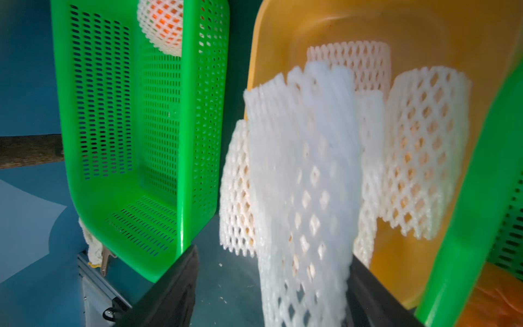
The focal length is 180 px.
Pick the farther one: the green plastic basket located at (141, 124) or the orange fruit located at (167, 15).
The green plastic basket.

